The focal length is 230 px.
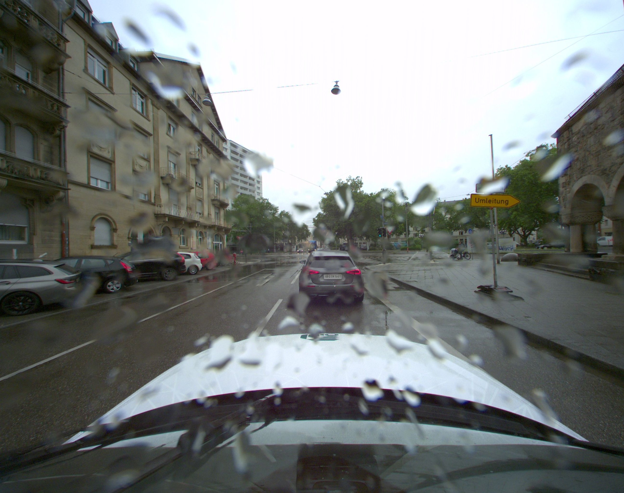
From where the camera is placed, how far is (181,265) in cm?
1312

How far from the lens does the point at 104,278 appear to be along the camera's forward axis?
9.19m

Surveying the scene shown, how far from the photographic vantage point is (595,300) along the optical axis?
5.14 meters

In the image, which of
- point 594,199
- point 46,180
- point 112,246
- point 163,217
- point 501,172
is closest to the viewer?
point 501,172

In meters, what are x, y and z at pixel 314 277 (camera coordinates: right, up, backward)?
(-0.06, -0.83, -5.94)

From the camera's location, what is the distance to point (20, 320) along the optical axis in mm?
6142

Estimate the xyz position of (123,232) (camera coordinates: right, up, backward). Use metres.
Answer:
(-14.11, 0.94, -17.04)

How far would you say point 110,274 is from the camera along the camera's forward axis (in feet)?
30.6

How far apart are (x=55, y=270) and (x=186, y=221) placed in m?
19.3

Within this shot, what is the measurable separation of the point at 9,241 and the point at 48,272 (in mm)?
7899

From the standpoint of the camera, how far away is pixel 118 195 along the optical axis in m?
16.7

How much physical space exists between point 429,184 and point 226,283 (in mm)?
9331

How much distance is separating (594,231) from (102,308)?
71.1 feet

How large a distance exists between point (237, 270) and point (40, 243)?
628 inches

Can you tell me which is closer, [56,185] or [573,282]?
[573,282]

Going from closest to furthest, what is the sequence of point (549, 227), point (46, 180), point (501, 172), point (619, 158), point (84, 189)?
point (549, 227), point (501, 172), point (619, 158), point (46, 180), point (84, 189)

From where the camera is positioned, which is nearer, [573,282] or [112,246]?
[573,282]

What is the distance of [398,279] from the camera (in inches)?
394

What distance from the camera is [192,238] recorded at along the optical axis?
2652 cm

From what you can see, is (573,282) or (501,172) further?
(573,282)

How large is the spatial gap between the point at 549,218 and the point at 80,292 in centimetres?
1322

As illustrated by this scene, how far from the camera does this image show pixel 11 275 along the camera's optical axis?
249 inches

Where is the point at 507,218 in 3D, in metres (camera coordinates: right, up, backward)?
(41.78, 5.81, -50.98)
